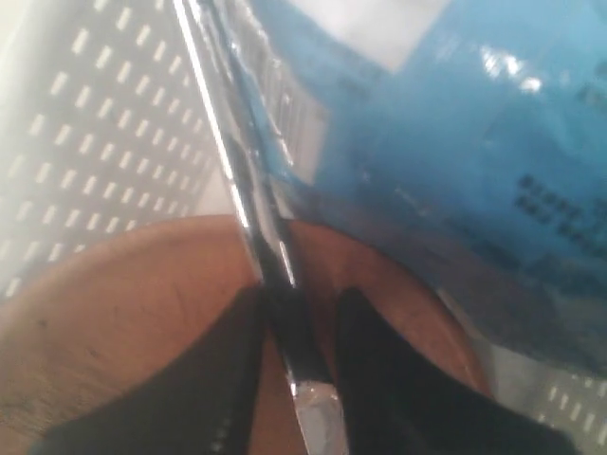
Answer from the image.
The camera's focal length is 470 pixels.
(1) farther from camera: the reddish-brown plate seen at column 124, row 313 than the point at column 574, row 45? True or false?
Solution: true
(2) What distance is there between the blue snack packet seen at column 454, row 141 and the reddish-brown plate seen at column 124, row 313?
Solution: about 8.2 cm
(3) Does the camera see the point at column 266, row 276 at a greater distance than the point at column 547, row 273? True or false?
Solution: true
